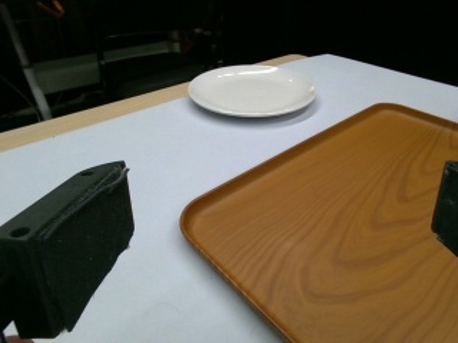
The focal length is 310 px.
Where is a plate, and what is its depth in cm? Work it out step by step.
Location: (241, 90)
Edge pixels: (189, 90), (315, 90)
Apparent size = 315 − 189 = 126 px
Actual size ≈ 19.6 cm
Depth = focal length × actual size ÷ apparent size = 310 × 19.6 ÷ 126 = 48.2 cm
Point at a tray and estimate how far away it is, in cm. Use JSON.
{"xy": [312, 232], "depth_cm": 26.4}
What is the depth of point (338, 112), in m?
0.466
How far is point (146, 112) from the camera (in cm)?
44.5
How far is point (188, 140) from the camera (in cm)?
38.6
